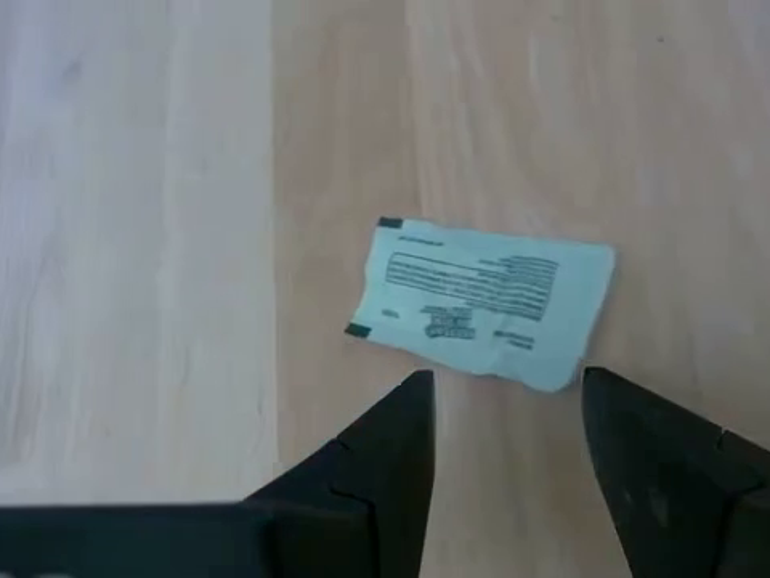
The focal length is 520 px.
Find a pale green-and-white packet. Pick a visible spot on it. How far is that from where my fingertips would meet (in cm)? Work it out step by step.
Where the fingertips would meet: pixel (504, 385), depth ≈ 11.0 cm
Pale green-and-white packet: pixel (482, 299), depth ≈ 12.6 cm
Ahead = object depth - fingertip depth = 12.6 - 11.0 = 1.6 cm
Right of the fingertips ≈ -0.4 cm
Down from the fingertips ≈ -1.8 cm
Straight-line distance = √(ahead² + right² + down²) = √(1.6² + (-0.4)² + (-1.8)²) = 2.4 cm
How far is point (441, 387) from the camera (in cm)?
12.5
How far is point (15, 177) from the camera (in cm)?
21.1
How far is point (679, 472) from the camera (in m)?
0.07
